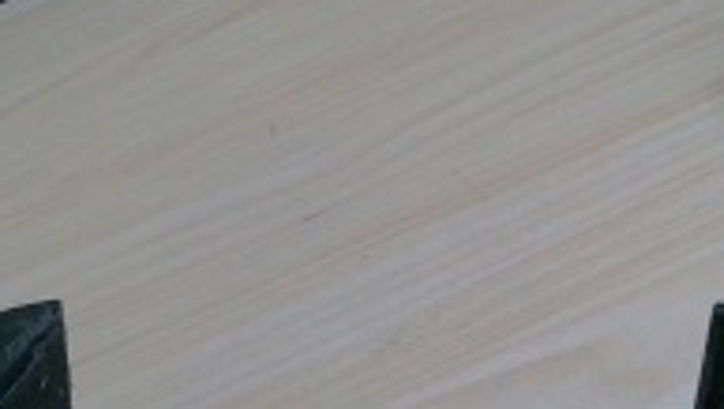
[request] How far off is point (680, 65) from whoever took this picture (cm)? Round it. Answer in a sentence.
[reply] It's roughly 29 centimeters from the lens.
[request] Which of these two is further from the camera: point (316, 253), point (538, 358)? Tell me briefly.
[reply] point (316, 253)
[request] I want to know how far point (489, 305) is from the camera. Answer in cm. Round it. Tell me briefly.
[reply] Estimated at 22 centimeters.
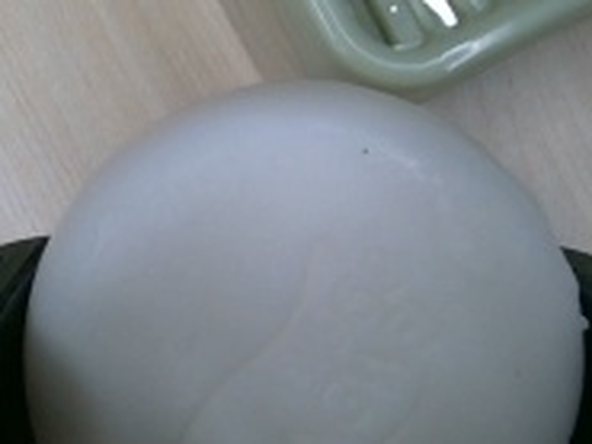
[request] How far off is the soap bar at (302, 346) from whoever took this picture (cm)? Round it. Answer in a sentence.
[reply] It's roughly 7 centimeters from the lens.
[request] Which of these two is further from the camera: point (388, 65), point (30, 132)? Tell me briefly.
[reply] point (30, 132)
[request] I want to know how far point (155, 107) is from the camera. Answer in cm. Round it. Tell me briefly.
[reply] Estimated at 17 centimeters.
